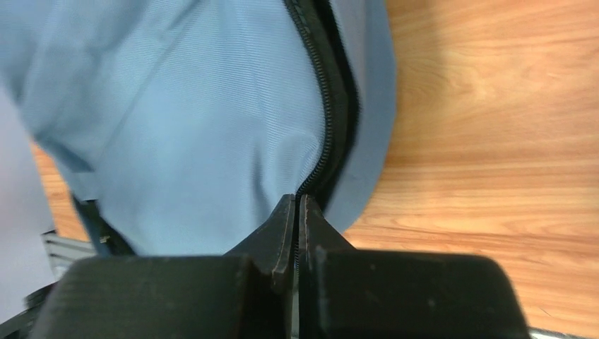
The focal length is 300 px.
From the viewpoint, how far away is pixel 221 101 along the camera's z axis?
0.200 m

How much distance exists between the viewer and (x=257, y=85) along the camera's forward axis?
0.179m

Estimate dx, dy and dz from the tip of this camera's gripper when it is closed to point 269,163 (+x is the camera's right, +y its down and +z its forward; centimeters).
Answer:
(-1.1, -2.1, 4.2)

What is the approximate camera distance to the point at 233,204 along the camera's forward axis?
0.723 feet

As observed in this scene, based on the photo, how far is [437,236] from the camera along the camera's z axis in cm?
23.0

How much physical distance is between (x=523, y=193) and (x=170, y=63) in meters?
0.252

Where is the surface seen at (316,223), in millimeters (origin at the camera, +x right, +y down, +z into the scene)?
(7, 19, 104)

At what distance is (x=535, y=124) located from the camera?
184 mm

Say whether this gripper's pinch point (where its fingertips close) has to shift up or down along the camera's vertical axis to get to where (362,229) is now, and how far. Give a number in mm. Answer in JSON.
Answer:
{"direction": "down", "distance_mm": 35}

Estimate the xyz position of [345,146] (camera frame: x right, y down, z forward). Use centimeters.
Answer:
(2.5, -1.1, 15.4)

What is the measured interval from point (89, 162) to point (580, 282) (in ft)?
1.287

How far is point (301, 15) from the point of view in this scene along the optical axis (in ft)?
0.451

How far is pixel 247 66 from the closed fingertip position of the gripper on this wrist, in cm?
8.8

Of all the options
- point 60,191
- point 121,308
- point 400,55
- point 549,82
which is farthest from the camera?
point 60,191

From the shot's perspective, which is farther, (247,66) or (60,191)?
(60,191)

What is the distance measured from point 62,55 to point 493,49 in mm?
284

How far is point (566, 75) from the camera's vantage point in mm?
173

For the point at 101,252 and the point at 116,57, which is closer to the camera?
the point at 116,57

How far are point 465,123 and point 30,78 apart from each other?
312 mm

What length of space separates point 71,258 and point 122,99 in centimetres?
50.3

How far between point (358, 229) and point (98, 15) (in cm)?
24.4

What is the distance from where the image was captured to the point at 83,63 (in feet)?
0.700

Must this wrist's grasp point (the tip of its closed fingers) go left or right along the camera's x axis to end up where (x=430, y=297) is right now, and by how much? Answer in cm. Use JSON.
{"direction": "right", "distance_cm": 2.0}

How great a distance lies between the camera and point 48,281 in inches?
24.26

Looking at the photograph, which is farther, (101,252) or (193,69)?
(101,252)

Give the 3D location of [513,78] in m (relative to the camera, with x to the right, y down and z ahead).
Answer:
(0.133, -0.055, 0.185)

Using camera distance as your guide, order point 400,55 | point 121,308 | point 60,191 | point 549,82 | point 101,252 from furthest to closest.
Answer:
point 60,191 > point 101,252 > point 400,55 > point 549,82 > point 121,308
